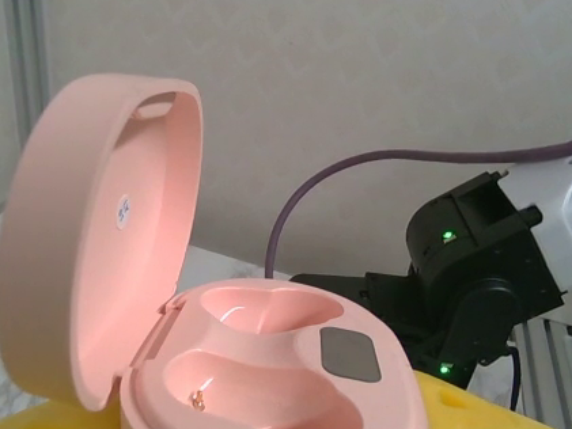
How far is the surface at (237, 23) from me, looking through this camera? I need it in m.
0.658 m or so.
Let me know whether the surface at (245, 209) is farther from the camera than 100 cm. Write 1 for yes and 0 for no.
0
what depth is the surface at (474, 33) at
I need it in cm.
59.3 cm, roughly.
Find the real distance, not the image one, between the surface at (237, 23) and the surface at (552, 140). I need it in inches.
Estimated: 15.6 in.
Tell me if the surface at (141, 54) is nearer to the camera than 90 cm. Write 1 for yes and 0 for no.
1
